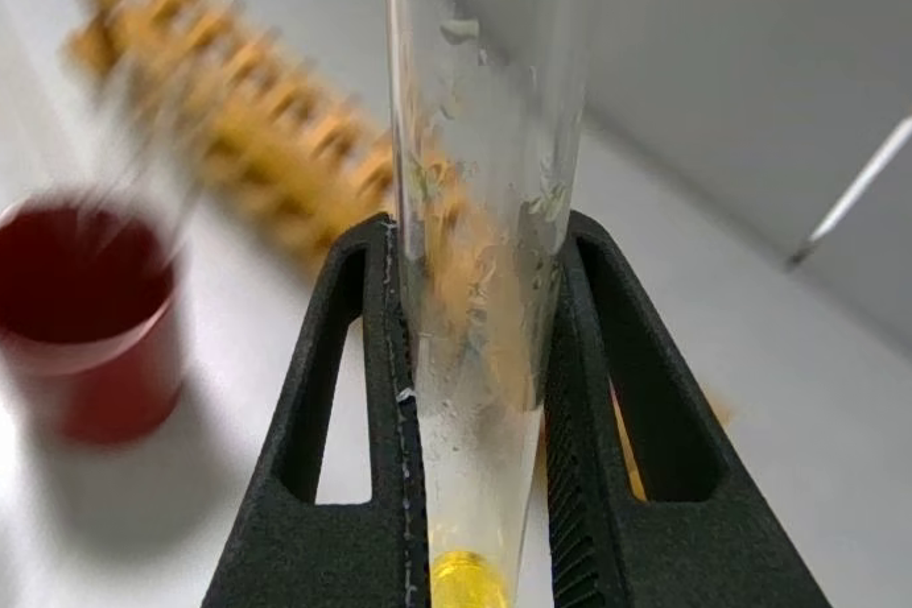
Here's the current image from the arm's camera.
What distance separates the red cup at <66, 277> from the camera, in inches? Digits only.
14.1

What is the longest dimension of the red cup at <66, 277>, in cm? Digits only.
10.9

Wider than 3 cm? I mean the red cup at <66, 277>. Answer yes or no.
Yes.

